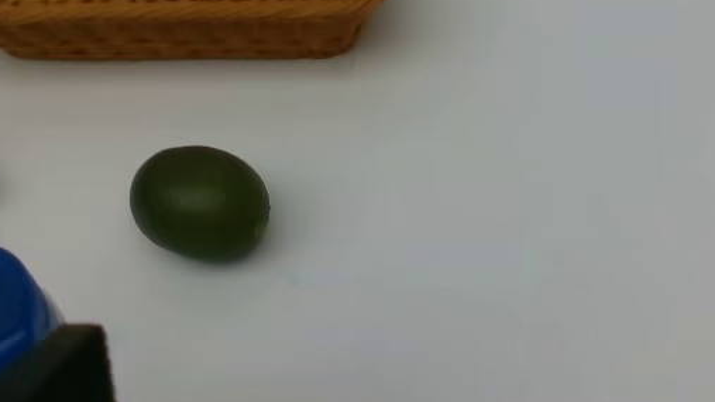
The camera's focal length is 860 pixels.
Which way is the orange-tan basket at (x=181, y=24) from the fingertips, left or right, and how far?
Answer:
Left 128mm
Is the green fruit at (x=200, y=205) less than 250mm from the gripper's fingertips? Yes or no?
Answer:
No
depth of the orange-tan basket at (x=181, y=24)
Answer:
523mm
